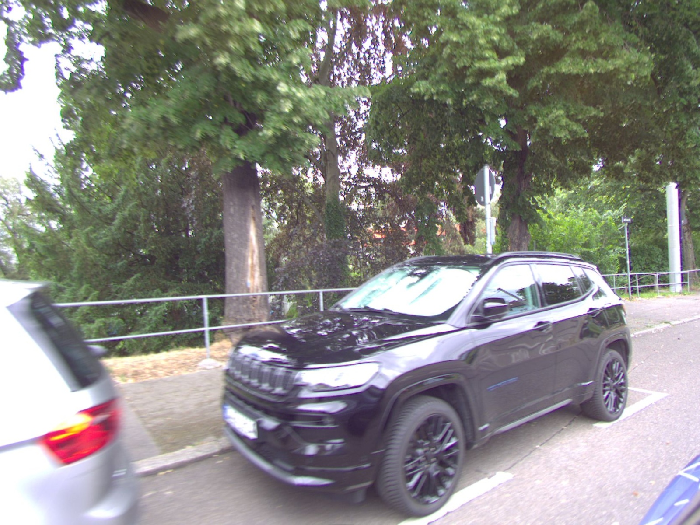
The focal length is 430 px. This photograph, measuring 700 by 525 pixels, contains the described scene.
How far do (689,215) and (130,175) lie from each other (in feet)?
83.2

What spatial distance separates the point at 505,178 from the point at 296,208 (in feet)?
25.1

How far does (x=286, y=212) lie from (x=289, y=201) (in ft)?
1.35

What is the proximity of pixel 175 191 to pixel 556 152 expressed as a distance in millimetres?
14557

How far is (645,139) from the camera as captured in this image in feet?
34.4

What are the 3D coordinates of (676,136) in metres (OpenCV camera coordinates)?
(8.64, -3.20, 11.60)

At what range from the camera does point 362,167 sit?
707 inches

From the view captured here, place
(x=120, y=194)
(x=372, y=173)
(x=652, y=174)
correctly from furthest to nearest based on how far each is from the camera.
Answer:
1. (x=372, y=173)
2. (x=120, y=194)
3. (x=652, y=174)

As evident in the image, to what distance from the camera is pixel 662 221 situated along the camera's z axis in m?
22.6

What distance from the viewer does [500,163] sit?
12.7 meters

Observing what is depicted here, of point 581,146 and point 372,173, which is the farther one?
point 372,173

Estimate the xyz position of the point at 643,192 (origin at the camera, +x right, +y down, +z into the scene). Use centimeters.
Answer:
(1501, -345, 2236)

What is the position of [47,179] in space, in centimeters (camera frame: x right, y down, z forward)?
(-1179, -313, 1674)

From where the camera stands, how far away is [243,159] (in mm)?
6252

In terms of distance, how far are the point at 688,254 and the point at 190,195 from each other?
927 inches

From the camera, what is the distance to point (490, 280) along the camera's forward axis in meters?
3.40

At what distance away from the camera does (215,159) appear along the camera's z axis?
6403 mm

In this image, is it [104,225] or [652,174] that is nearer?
[652,174]

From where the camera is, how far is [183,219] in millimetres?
15105

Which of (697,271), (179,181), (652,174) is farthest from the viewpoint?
(697,271)

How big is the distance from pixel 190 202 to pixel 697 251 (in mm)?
23631

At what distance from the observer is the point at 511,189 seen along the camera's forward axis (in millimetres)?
11587

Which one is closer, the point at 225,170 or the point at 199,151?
the point at 199,151
